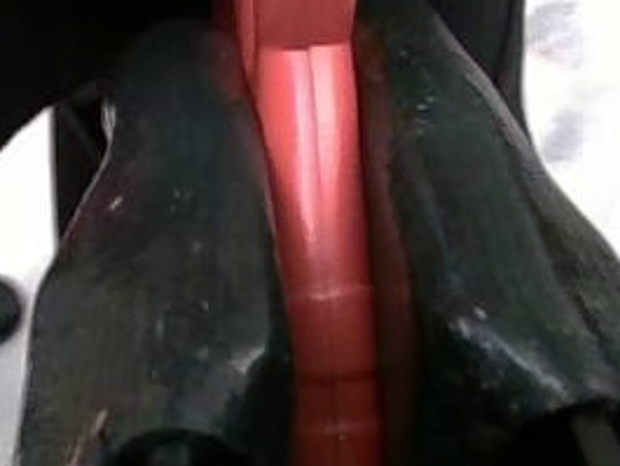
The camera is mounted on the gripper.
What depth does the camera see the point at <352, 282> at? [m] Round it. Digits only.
0.07
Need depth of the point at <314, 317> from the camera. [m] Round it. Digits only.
0.07
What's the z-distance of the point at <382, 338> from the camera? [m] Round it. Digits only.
0.07
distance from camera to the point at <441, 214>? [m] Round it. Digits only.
0.06
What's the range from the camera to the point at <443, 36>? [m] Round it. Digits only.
0.08
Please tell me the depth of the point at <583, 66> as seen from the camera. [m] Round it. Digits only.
1.01
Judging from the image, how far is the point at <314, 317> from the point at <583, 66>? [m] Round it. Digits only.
1.00
